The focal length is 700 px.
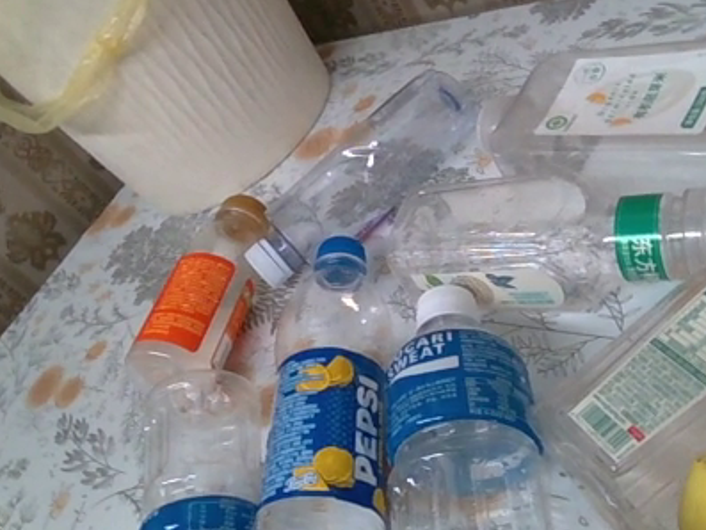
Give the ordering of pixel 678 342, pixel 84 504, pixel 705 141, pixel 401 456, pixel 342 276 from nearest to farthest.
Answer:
1. pixel 678 342
2. pixel 401 456
3. pixel 705 141
4. pixel 342 276
5. pixel 84 504

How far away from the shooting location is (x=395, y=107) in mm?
467

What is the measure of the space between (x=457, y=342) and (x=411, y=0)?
47.3 centimetres

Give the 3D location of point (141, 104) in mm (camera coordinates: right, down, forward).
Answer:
(-164, -125, 526)

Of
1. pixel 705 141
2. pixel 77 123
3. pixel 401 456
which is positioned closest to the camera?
pixel 401 456

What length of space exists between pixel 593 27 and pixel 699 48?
0.162m

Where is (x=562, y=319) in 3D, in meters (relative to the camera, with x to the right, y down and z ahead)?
(0.102, 0.026, 0.345)

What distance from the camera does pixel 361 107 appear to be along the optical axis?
594 millimetres

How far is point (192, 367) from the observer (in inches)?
16.31

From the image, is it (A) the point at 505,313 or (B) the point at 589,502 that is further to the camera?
(A) the point at 505,313

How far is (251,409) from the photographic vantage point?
0.362 meters

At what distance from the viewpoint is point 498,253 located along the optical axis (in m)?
0.333

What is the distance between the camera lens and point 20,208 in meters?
0.744

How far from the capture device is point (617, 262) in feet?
1.027

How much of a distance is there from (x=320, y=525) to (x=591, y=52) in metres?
0.286

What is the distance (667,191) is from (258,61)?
1.157 ft

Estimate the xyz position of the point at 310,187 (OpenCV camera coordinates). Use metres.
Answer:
(-0.033, -0.059, 0.529)

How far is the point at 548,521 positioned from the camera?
267 millimetres

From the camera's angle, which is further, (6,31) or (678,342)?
(6,31)

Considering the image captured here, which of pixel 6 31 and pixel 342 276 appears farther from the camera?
pixel 6 31

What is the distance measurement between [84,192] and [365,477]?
0.611 m

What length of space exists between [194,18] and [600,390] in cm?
40.2

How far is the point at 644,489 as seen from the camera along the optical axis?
236mm
